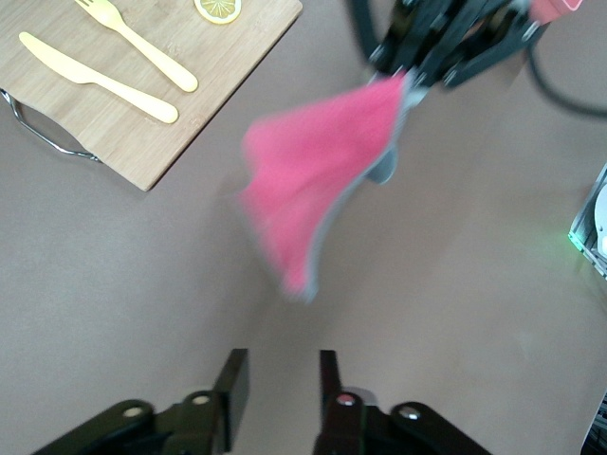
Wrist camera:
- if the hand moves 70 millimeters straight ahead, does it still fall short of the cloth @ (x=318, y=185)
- yes
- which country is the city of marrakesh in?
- morocco
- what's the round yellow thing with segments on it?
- it looks like a slice of lemon, or a picture of one.
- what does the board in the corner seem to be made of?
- wood, or something wood-like
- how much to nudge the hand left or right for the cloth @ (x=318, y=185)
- 18 millimeters to the right
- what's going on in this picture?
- a robot arm is holding a pink cloth over a greyish table, with a board and some cutlery off to one side and another gripper's black jaws at the bottom.
